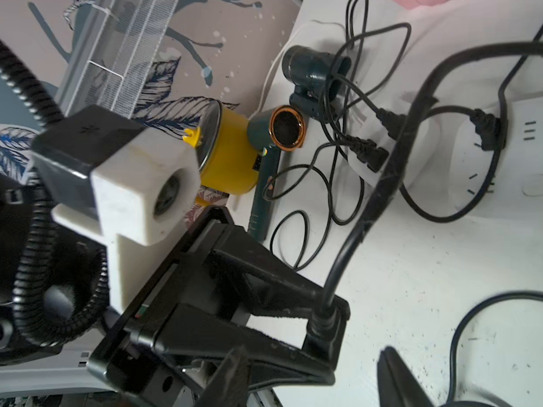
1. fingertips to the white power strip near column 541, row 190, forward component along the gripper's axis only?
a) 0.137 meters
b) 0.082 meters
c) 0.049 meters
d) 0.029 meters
a) 0.137 meters
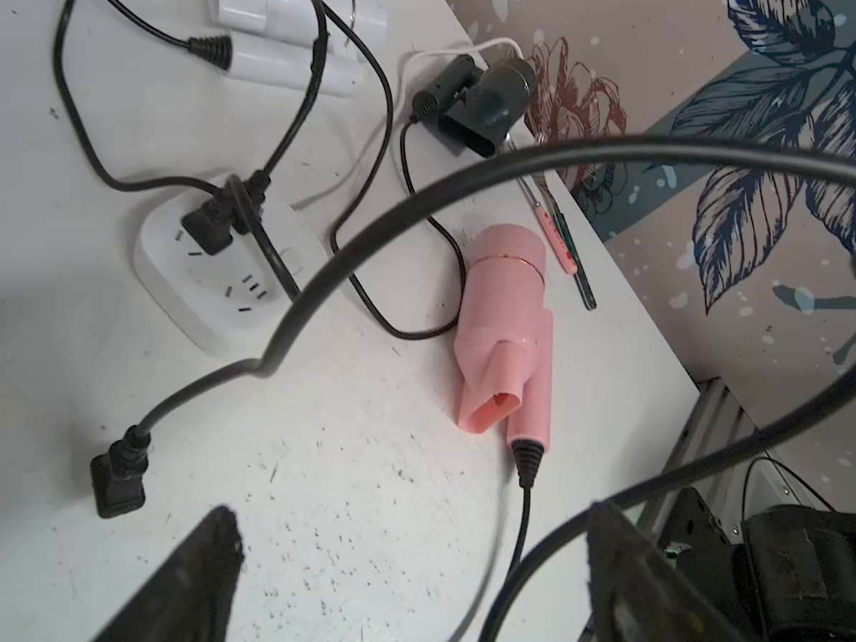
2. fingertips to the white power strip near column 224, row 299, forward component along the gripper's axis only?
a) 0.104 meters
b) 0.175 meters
b) 0.175 meters
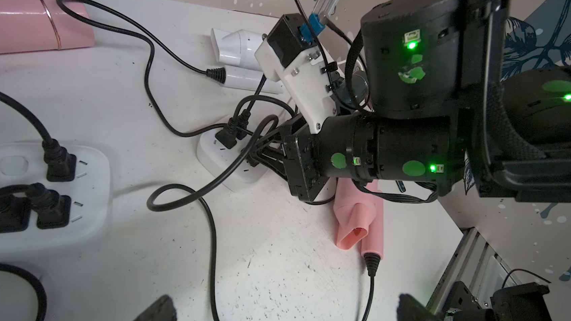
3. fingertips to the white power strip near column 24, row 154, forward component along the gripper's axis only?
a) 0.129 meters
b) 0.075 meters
a) 0.129 meters
